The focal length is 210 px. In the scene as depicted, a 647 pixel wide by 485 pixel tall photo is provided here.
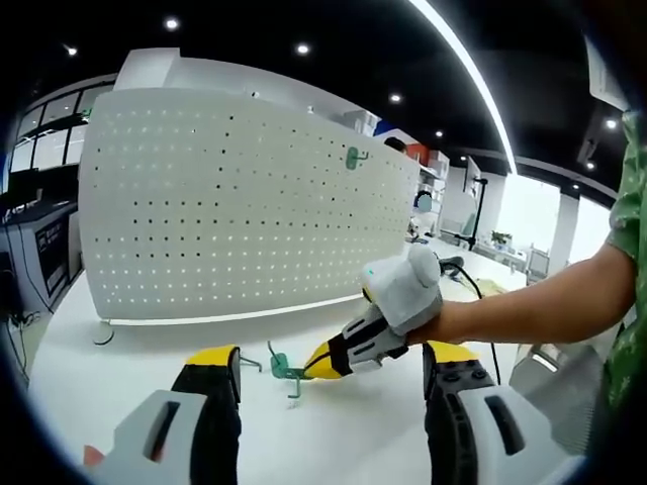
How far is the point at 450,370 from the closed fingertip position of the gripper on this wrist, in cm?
7.7

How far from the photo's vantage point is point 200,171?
0.247m

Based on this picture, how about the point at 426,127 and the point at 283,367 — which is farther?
the point at 426,127

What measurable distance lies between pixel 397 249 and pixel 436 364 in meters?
0.506

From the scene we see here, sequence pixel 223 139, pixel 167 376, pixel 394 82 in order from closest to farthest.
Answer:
pixel 167 376, pixel 223 139, pixel 394 82

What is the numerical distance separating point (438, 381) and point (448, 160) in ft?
18.577

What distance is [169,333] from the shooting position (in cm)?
25.6

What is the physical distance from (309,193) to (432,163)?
195.77 inches

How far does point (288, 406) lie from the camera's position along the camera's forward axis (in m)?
0.205

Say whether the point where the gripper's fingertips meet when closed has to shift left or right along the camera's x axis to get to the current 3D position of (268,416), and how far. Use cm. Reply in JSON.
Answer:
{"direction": "left", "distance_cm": 6.7}

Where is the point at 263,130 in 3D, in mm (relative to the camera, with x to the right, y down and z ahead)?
(-98, -176, 277)

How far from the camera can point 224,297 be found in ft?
1.077

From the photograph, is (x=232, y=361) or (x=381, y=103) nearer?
(x=232, y=361)

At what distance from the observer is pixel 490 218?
4231 millimetres

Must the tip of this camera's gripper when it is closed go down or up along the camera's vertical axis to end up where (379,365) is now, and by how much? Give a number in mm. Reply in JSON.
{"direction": "down", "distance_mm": 76}

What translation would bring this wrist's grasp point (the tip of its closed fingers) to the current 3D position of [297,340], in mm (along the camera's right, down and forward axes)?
(-50, 106, 213)

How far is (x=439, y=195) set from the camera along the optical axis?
4209mm

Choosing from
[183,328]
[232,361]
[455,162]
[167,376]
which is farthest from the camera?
[455,162]

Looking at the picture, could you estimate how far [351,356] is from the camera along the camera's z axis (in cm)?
21.4

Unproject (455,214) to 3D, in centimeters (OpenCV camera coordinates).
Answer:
(315.0, -82.0, 460.7)

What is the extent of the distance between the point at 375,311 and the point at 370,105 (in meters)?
3.952

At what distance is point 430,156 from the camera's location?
4.309 m

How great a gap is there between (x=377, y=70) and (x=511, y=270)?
2950 mm

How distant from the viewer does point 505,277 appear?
99.0 cm

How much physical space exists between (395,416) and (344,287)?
317 mm

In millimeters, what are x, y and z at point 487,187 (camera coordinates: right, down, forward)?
(4163, -1577, 4294)

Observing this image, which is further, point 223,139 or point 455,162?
point 455,162
